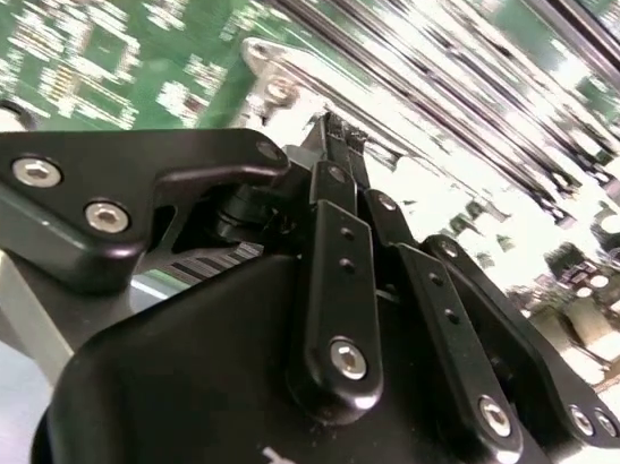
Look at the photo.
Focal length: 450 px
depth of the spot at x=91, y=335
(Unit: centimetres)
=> 6.9 centimetres.
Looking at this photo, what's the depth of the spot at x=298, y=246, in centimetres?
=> 10.5 centimetres.
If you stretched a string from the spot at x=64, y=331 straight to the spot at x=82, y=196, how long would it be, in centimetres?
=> 2.3 centimetres.
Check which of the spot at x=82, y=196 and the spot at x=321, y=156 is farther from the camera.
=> The spot at x=321, y=156.
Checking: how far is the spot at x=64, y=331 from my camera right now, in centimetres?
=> 6.7 centimetres.
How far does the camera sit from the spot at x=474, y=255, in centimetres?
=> 21.1 centimetres.
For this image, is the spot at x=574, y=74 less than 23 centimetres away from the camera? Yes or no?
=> Yes.
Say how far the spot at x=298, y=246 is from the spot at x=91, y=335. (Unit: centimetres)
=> 5.0 centimetres.
